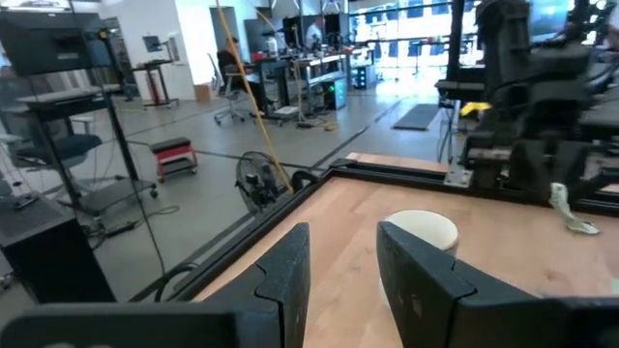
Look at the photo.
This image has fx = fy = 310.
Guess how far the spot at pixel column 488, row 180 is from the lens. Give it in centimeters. Roughly 66.6 cm from the viewpoint.
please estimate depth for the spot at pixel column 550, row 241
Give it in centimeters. 52.1 cm or so.
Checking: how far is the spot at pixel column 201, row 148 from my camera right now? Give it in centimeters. 433.4 cm from the camera.
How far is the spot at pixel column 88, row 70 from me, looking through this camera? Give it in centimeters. That's 246.5 cm.
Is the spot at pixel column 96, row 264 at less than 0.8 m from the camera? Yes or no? no
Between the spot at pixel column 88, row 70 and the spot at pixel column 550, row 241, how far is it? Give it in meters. Around 3.076 m.
